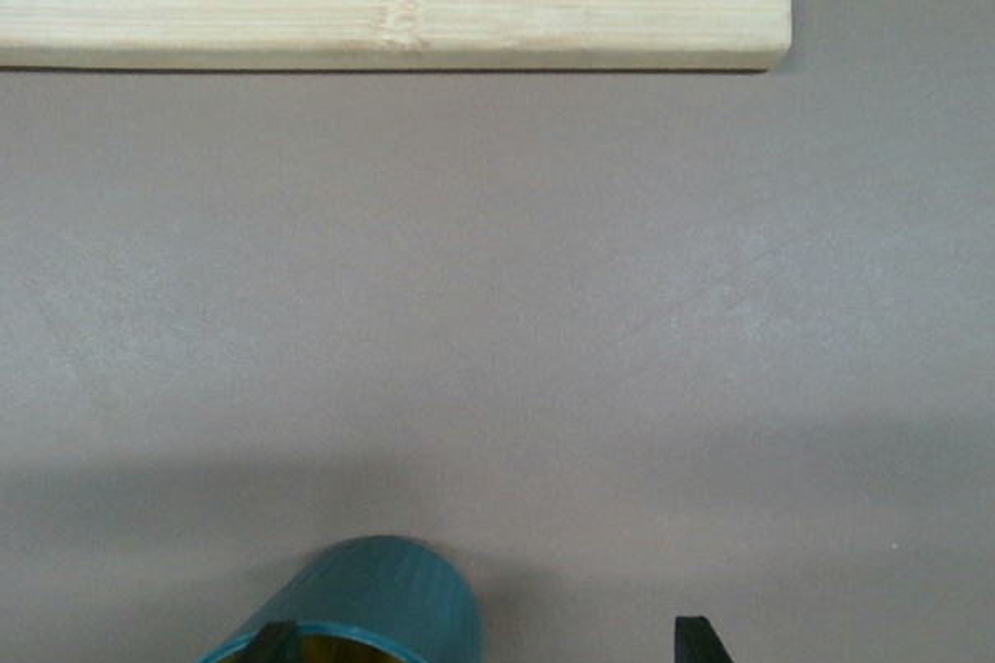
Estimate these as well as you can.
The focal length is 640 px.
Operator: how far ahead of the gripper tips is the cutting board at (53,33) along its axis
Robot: Approx. 2.8 in.
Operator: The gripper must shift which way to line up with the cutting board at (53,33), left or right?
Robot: Looks like left.
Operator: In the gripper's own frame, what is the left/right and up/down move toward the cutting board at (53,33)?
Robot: Shift 5.8 in to the left and 6.9 in up.
